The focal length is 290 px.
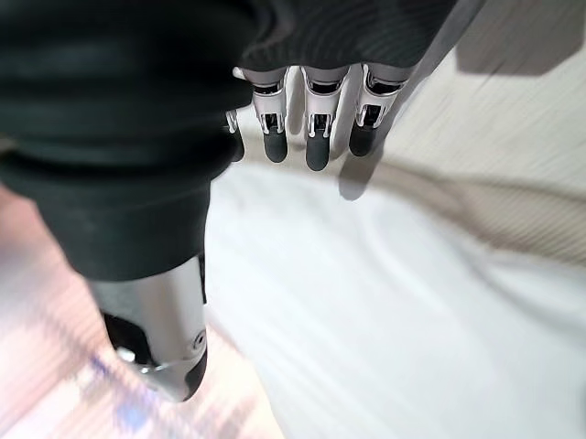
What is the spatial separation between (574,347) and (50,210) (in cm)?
24.1

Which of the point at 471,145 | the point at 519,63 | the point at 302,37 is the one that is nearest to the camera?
the point at 302,37

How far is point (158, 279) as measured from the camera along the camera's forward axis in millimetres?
71

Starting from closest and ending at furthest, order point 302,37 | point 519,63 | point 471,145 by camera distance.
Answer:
point 302,37 → point 519,63 → point 471,145

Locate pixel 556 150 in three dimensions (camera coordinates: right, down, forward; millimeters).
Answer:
(121, -36, 126)

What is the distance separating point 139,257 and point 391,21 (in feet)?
0.26

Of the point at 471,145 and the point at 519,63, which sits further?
the point at 471,145

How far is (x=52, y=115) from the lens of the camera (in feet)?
0.15

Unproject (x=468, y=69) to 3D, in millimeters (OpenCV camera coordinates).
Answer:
(84, -73, 128)

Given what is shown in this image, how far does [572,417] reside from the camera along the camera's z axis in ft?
0.58

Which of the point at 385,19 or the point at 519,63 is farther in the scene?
the point at 519,63

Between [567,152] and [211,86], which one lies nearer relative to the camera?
[211,86]

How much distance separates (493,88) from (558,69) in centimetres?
2.2

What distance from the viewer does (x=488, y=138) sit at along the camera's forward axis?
13.8cm

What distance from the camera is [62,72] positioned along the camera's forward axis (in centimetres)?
4.2

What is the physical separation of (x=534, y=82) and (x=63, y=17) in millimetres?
159

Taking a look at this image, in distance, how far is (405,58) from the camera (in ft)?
0.26

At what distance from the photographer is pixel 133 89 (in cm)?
4.5

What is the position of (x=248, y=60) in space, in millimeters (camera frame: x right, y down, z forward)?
(-9, -50, 84)

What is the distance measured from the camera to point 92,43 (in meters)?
0.04

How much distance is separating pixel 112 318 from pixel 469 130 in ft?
0.55

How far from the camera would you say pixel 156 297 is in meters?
0.07

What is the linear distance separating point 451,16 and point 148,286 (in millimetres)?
156
